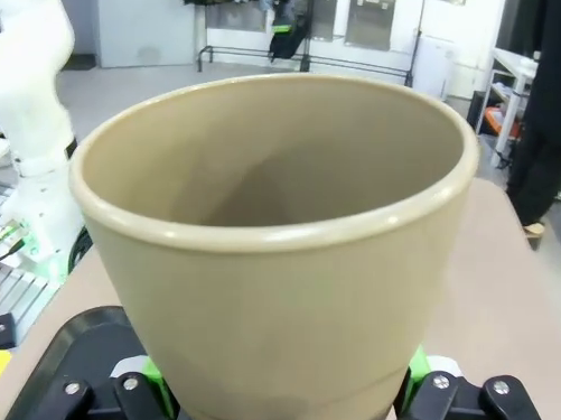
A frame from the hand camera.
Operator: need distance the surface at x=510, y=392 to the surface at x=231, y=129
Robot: Around 0.105 m
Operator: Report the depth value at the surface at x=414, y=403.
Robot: Around 0.088 m
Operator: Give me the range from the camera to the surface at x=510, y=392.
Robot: Around 0.086 m
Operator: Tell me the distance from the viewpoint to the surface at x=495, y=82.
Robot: Around 2.757 m
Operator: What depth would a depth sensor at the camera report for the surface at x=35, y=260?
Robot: Around 0.605 m
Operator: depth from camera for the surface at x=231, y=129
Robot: Around 0.113 m
